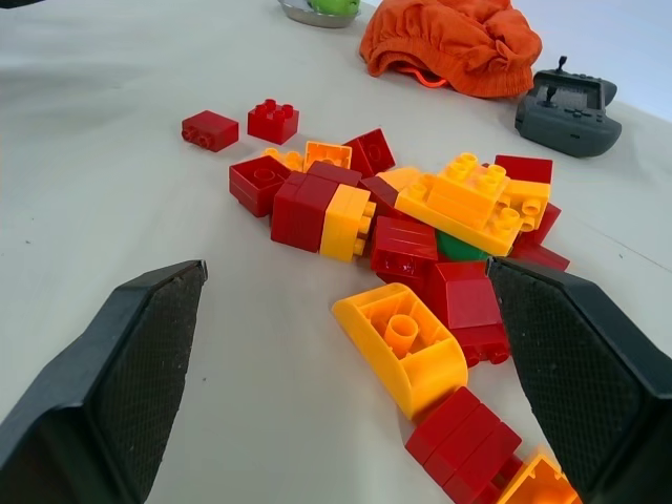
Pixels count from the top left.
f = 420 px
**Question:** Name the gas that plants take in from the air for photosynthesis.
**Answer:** Carbon dioxide

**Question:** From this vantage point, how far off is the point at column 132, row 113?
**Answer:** That's 0.314 m.

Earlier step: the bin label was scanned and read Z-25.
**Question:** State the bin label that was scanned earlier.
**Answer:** Z-25

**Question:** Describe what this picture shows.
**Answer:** A gripper's two dark jaws reach over a pale table scattered with red and yellow-orange toy bricks and a bit of green, with an orange cloth and a dark grey device with small sticks in the background.

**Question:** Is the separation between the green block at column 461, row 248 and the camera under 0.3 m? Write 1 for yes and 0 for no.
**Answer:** 1

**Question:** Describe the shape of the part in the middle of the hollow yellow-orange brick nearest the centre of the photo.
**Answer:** It is a round, hollow tube.

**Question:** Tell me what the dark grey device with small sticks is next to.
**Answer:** It is next to the crumpled orange cloth.

